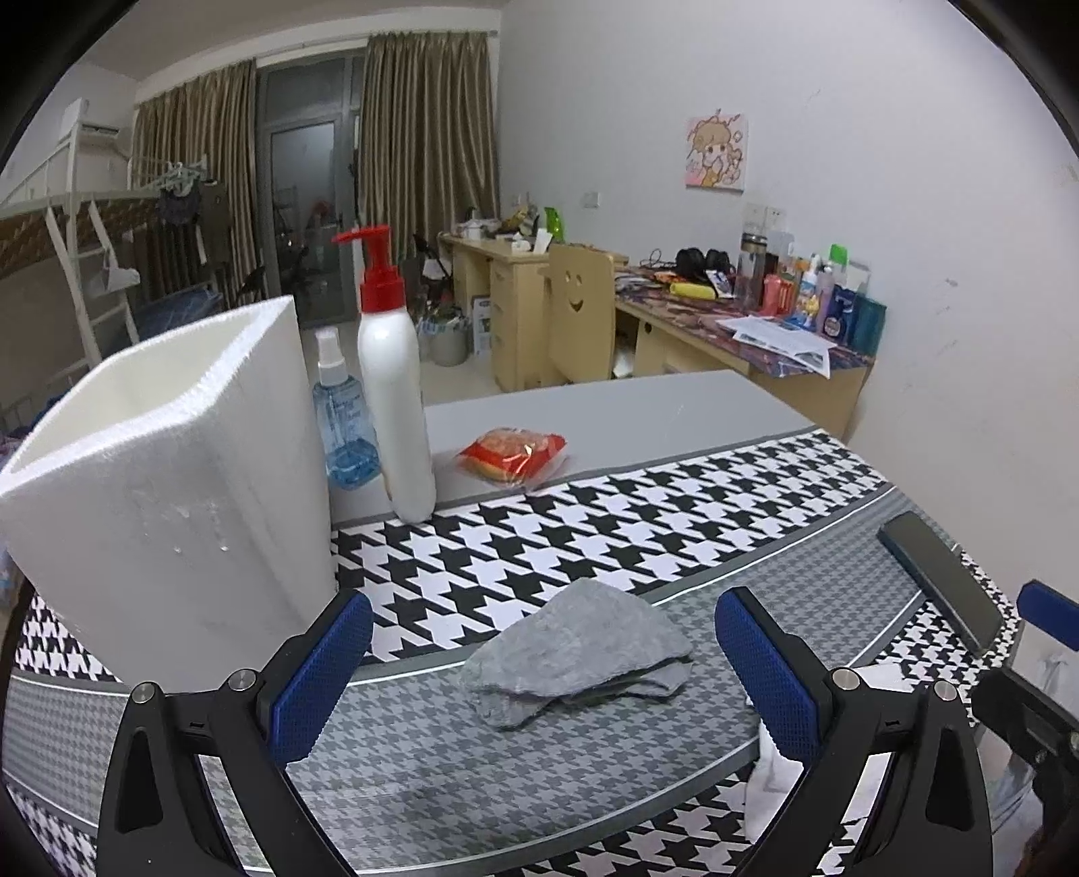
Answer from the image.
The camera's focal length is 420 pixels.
Were the blue spray bottle seen at column 340, row 419 exchanged with an item placed at the very middle of the picture, in which direction, left or right, would the item be carried?
Left
To have a horizontal scan of the image reach the white pump bottle seen at column 395, row 404 only after the crumpled grey sock seen at column 579, row 654, should it begin at the left or right edge?
Right
Suppose a depth sensor's output is colored so far things are bright and near things are dark. Which of the crumpled grey sock seen at column 579, row 654 or the red snack packet seen at column 512, row 455 shows up darker?
The crumpled grey sock
If the image is given a quarter turn clockwise, would the blue spray bottle seen at column 340, row 419 end up below or above the red snack packet seen at column 512, row 455?
Above
Suppose the crumpled grey sock seen at column 579, row 654 and the white pump bottle seen at column 395, row 404 trade spots. Would the crumpled grey sock seen at column 579, row 654 then be the one farther left in the image?
Yes
